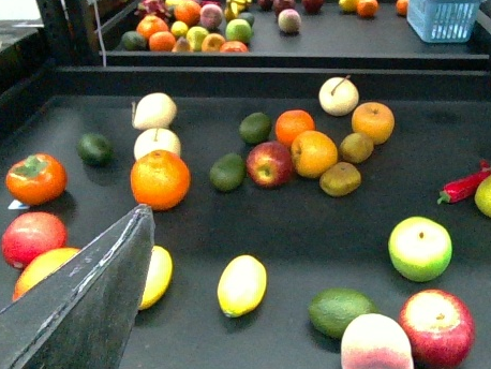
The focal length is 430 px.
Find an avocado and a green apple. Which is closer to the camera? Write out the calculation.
Avocado: at (341, 310), depth: about 49.8 cm
Green apple: at (419, 248), depth: about 56.0 cm
Depths: 49.8 < 56.0
Closer: avocado
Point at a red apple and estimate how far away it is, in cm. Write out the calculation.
Location: (437, 328)
Endpoints: (410, 342), (470, 315)
Apparent size = sqrt((470 - 410)^2 + (342 - 315)^2) = 66 px
True size: about 7.4 cm
Distance = focal length * true size / apparent size = 430 * 7.4 / 66 = 48.2 cm
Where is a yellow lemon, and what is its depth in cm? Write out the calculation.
Location: (242, 285)
Endpoints: (232, 318), (252, 257)
Apparent size = sqrt((252 - 232)^2 + (318 - 257)^2) = 64 px
True size: about 7.8 cm
Distance = focal length * true size / apparent size = 430 * 7.8 / 64 = 52.4 cm
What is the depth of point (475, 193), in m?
0.73
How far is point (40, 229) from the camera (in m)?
0.58
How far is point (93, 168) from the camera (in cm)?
80.6
